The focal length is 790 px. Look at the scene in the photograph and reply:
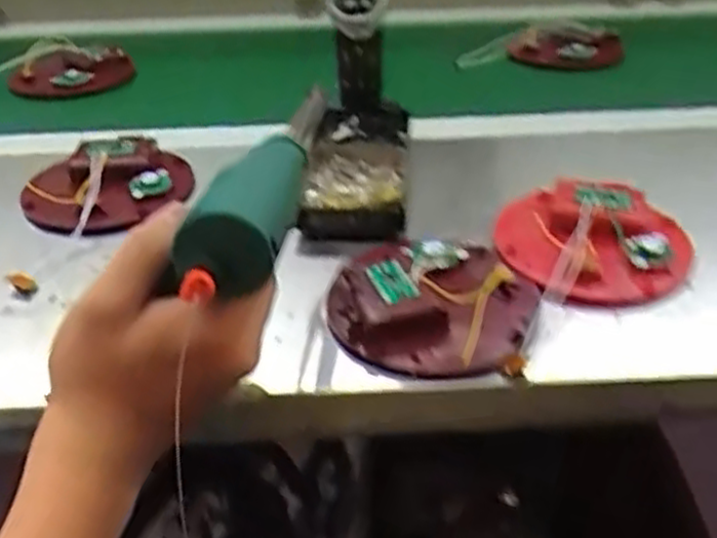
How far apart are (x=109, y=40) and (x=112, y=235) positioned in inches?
16.83

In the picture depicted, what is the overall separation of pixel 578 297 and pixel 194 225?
239 mm

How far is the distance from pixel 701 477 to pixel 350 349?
1.480 ft

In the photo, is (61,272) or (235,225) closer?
(235,225)

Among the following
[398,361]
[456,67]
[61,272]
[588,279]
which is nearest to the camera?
[398,361]

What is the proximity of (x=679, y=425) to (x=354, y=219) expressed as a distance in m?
0.365

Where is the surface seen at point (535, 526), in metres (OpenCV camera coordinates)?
(0.180, 0.261, 0.804)

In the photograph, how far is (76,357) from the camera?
34.8 centimetres

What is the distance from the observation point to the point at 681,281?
46.4 cm

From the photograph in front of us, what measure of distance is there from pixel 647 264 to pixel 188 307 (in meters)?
0.280

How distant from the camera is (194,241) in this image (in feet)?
1.090

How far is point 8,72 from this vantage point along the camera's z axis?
2.645 ft

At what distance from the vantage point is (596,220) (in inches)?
19.58

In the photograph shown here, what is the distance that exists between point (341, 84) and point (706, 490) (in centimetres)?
49.6

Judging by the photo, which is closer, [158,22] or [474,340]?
[474,340]

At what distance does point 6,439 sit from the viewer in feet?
1.514

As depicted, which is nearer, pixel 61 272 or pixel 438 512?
pixel 61 272

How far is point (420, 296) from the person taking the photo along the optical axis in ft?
1.448

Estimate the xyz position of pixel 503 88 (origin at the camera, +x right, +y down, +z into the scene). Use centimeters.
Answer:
(14.9, -18.6, 81.6)

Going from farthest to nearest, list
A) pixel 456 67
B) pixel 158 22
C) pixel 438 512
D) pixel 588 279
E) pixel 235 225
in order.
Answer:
1. pixel 438 512
2. pixel 456 67
3. pixel 158 22
4. pixel 588 279
5. pixel 235 225

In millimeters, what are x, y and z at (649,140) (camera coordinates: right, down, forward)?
(247, -109, 669)

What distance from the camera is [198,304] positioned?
1.135ft

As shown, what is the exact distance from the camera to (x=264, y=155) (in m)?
0.370
